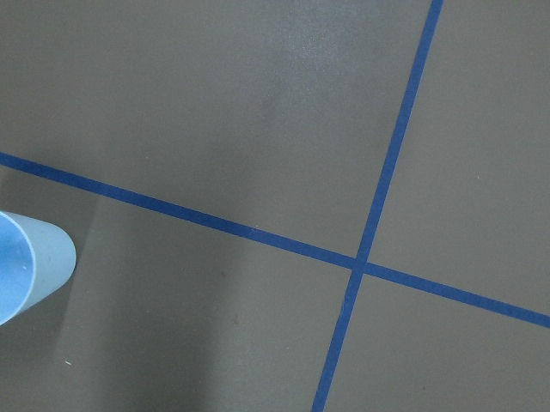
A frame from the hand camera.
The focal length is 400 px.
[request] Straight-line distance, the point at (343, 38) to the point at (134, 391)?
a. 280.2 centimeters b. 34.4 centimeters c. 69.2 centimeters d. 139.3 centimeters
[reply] b.
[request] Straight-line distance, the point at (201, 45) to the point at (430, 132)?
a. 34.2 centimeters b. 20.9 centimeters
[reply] b.
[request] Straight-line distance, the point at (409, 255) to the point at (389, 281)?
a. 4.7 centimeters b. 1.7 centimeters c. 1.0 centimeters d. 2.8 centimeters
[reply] d.
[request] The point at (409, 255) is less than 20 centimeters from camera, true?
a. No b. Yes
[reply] a.
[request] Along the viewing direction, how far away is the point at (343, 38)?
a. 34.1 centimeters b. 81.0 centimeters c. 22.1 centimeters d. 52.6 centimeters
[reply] a.
